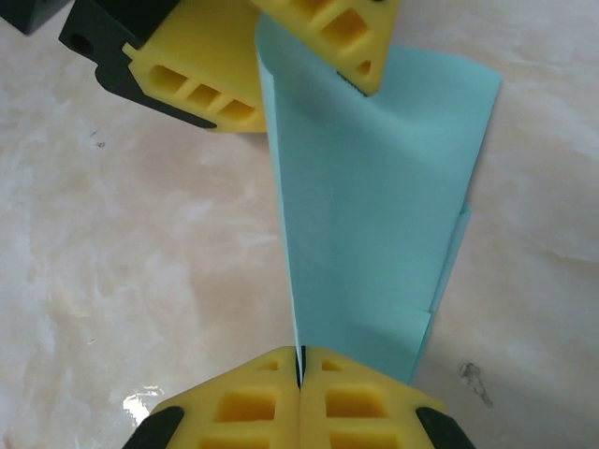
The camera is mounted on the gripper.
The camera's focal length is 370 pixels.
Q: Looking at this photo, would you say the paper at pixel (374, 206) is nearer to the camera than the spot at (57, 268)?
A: yep
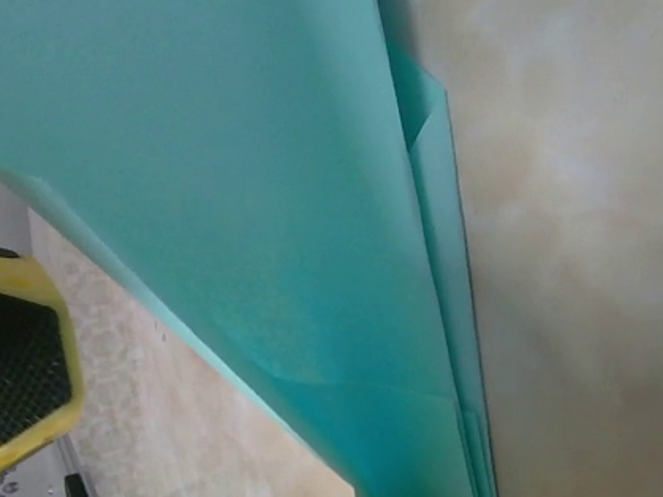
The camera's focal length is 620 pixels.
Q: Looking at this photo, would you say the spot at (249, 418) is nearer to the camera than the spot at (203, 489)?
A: yep
